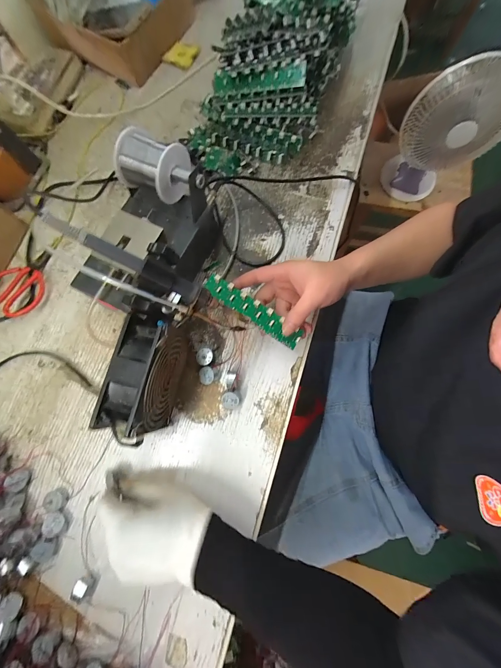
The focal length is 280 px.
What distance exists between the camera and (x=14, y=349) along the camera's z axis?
0.40 metres

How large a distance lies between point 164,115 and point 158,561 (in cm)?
62.3

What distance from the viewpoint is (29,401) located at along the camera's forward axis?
38.7 cm

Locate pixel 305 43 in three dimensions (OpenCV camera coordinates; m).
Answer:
(0.075, -0.392, 0.374)

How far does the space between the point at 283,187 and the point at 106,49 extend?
1.227 feet

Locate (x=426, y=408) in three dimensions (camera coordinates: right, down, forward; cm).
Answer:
(22.0, 9.3, 34.6)

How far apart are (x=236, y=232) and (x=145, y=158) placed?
6.16 inches

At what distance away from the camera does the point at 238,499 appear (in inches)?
13.68

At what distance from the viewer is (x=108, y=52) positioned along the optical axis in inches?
18.26

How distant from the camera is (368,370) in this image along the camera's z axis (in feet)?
1.50

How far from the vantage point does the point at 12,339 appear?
40.9cm

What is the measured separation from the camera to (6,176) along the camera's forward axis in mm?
445

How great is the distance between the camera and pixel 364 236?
40.30 inches

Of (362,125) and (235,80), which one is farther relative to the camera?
(362,125)

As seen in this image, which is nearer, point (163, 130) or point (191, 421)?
point (191, 421)

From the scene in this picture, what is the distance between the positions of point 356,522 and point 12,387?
1.765 ft

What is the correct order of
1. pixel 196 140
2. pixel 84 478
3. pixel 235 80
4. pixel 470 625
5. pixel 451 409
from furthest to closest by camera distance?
pixel 196 140 > pixel 235 80 > pixel 84 478 > pixel 451 409 > pixel 470 625

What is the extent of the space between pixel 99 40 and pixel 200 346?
52.3 centimetres

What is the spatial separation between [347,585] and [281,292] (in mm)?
341

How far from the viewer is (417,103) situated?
1.817 feet

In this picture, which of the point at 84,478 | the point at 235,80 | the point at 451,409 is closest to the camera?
the point at 451,409

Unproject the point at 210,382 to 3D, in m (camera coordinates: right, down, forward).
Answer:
(-0.054, 0.064, 0.368)

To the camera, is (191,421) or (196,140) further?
(196,140)
